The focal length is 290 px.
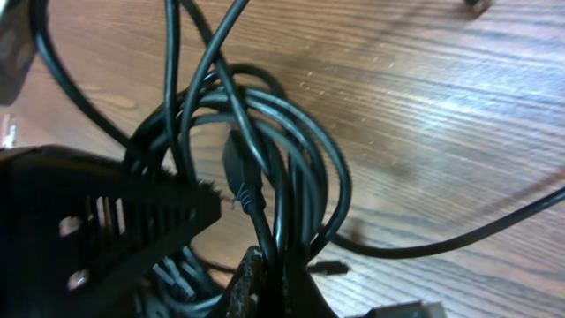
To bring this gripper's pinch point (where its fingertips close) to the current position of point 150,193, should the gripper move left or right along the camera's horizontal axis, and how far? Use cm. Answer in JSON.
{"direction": "left", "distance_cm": 5.4}

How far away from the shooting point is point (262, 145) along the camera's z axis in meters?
0.107

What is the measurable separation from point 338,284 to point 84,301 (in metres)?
0.186

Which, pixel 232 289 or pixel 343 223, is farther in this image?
pixel 343 223

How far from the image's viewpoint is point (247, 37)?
271mm

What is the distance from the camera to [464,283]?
0.187 meters

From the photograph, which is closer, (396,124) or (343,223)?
(396,124)

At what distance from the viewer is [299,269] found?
76 millimetres

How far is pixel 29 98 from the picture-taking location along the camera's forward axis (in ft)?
1.911

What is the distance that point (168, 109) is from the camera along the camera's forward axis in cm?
11.6

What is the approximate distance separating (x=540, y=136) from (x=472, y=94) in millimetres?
43

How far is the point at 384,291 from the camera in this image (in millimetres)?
216

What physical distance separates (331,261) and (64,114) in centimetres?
51.9

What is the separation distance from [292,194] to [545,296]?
17.5cm

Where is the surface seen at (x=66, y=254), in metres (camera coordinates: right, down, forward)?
(-0.074, 0.034, 0.099)

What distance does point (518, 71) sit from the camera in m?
0.167

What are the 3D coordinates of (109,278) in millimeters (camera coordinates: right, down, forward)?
(-66, 47, 110)

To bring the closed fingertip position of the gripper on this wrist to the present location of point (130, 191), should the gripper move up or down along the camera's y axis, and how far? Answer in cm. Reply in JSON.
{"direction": "up", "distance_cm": 2.1}

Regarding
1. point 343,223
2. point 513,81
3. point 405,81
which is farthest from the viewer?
point 343,223

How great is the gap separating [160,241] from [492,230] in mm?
193

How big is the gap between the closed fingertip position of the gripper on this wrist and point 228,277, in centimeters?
23.6

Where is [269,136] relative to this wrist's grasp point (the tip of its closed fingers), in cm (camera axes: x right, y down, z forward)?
(-0.4, -4.3, 1.3)

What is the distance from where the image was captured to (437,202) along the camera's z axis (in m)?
0.193

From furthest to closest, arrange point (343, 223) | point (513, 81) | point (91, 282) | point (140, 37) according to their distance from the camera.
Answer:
point (140, 37) > point (343, 223) > point (513, 81) > point (91, 282)

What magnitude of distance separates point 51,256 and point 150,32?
33.0 cm

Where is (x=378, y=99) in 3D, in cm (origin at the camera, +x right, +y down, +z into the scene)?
(7.2, -4.3, 21.0)

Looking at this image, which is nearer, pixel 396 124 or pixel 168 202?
pixel 168 202
